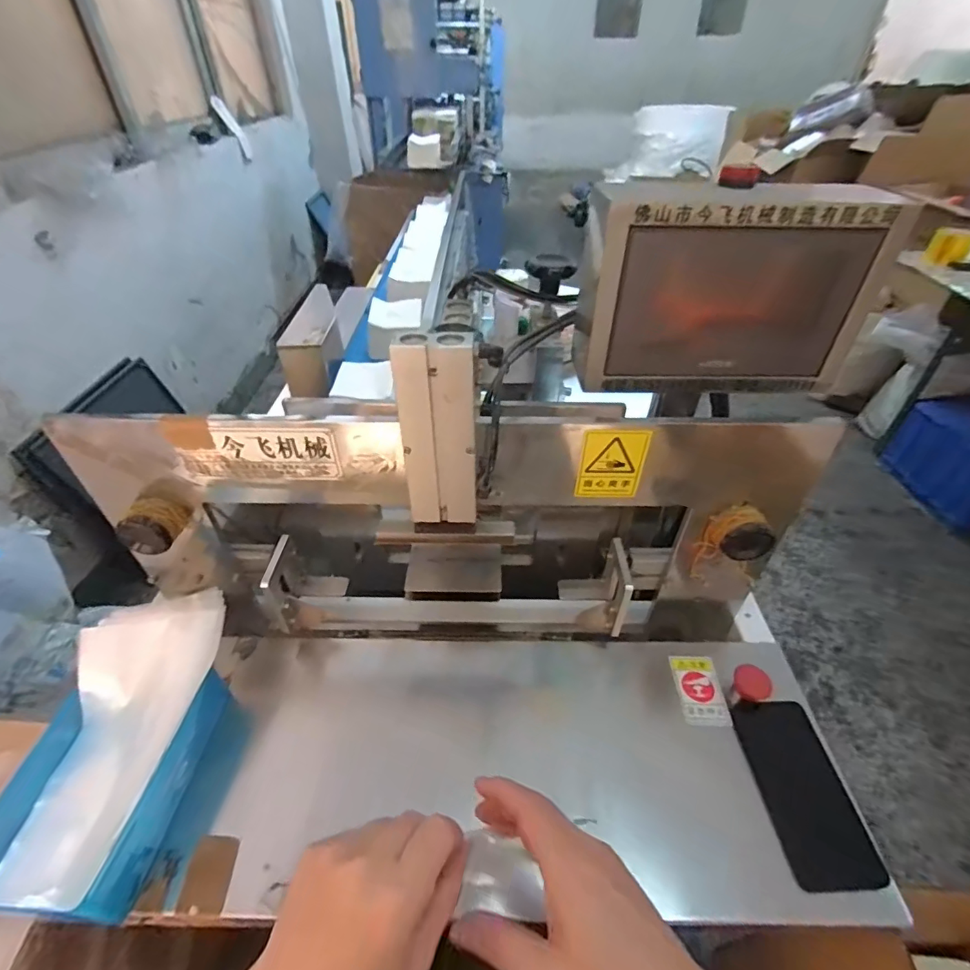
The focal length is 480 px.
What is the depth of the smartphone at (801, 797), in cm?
46.7
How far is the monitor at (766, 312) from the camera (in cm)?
43.5
